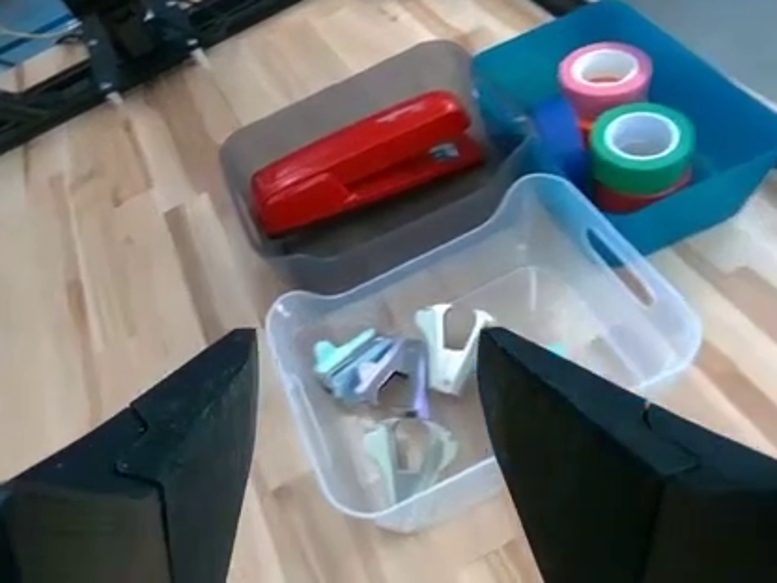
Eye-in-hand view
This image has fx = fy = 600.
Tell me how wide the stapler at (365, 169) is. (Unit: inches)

Best guess: 2.4 in.

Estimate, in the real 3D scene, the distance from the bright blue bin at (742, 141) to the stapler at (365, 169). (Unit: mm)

approx 242 mm

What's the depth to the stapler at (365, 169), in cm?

The camera is 44.2 cm from the stapler at (365, 169).

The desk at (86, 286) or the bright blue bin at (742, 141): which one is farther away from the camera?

Probably the desk.

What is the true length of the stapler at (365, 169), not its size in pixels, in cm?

That's around 17.2 cm.

